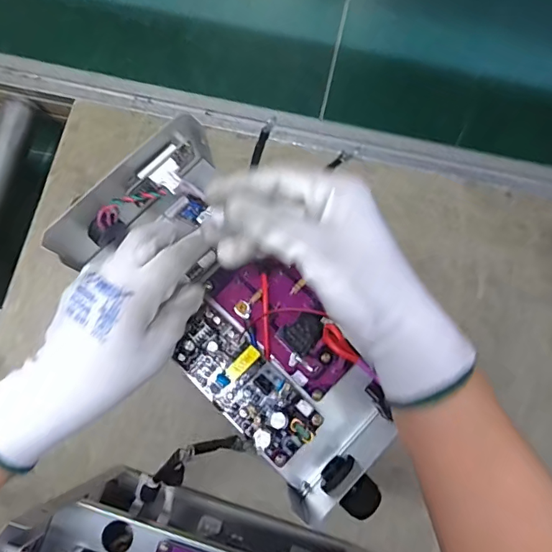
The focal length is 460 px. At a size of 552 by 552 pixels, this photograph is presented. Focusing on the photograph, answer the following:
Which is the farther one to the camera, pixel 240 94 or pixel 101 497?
pixel 240 94

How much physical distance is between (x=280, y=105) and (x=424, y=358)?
0.465 metres

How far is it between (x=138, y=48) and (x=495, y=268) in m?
0.547

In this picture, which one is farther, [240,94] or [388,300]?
[240,94]

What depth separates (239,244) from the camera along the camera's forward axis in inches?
11.26

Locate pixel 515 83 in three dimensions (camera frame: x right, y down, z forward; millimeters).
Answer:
(317, -255, 610)

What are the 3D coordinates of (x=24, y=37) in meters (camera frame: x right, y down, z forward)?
(-0.345, -0.327, 0.632)

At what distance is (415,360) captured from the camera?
0.815ft

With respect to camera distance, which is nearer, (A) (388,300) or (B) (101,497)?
(A) (388,300)

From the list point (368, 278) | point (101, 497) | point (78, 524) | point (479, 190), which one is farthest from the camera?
point (479, 190)

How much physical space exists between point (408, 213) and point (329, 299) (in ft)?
1.141

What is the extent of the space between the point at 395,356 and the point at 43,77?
0.618 metres

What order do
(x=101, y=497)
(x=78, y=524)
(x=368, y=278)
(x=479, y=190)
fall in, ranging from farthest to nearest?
(x=479, y=190)
(x=101, y=497)
(x=78, y=524)
(x=368, y=278)

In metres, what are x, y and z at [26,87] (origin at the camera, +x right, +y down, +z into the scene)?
(-0.341, -0.257, 0.628)

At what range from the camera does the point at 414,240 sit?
561 mm

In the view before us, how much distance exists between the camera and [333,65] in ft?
2.024

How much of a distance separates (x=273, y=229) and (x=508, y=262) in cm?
41.6

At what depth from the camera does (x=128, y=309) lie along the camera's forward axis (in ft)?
0.913

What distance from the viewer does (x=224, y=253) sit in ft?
0.950

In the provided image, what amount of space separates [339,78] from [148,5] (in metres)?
0.295

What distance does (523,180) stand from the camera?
22.85 inches

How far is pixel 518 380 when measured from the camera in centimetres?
52.7

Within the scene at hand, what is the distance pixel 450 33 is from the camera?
63.9cm
